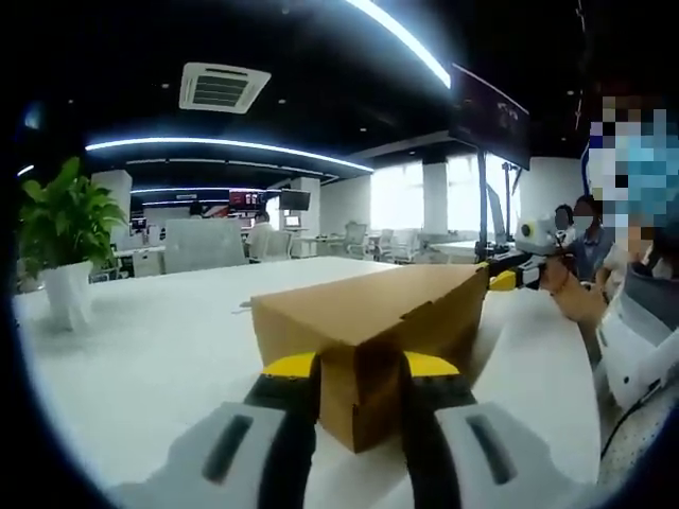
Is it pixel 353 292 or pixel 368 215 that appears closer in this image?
pixel 353 292

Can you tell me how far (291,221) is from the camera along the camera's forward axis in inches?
144.22

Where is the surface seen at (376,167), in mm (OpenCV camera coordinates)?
(500, -2245, 5157)

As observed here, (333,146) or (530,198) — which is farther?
(333,146)

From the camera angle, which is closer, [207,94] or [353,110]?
[207,94]

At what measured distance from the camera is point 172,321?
30.6cm

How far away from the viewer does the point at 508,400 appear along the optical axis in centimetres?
15.2

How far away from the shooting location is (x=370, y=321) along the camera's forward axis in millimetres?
130

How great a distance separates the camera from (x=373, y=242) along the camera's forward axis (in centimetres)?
418.0

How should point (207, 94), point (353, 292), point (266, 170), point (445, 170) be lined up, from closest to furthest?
1. point (353, 292)
2. point (207, 94)
3. point (445, 170)
4. point (266, 170)

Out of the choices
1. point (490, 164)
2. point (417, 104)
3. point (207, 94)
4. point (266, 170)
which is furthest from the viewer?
point (266, 170)

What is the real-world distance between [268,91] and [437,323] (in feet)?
10.049

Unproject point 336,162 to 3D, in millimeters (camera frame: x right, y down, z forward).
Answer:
(-445, -2243, 4894)

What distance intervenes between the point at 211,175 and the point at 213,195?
544mm

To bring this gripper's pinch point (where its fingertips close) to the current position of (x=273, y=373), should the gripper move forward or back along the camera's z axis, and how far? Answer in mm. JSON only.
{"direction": "back", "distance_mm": 35}

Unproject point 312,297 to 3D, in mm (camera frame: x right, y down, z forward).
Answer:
(-38, 34, 191)

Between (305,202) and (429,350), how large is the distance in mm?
3770

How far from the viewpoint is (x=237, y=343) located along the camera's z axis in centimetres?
28.1

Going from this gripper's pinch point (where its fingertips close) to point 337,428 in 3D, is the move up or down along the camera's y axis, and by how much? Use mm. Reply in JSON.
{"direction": "down", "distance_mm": 75}

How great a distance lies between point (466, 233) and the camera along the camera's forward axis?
12.639 feet

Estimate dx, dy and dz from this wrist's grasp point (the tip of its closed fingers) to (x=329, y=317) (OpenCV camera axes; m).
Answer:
(-0.015, -0.012, 0.017)

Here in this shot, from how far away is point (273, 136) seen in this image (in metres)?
3.338

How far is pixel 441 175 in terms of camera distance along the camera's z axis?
414.9 centimetres

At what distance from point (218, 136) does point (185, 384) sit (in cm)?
403.7

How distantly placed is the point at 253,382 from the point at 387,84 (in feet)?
10.100

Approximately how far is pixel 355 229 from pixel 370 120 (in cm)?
187.1

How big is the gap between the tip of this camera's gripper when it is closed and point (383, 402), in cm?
5.1
